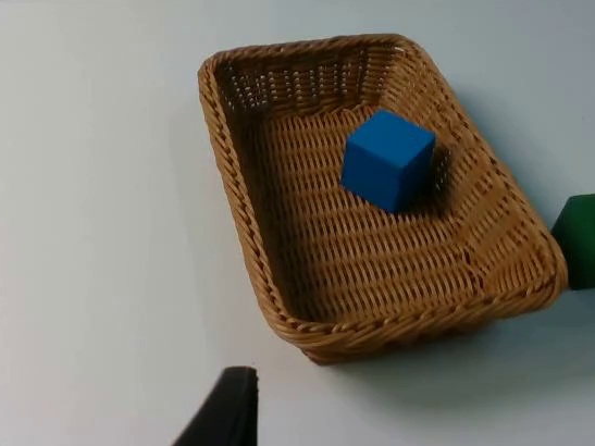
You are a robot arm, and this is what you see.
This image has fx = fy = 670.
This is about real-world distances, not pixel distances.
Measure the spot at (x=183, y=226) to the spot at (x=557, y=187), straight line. 315 mm
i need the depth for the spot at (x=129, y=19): 714 mm
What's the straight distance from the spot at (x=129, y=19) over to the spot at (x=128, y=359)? 416 mm
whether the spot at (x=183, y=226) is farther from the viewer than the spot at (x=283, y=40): no
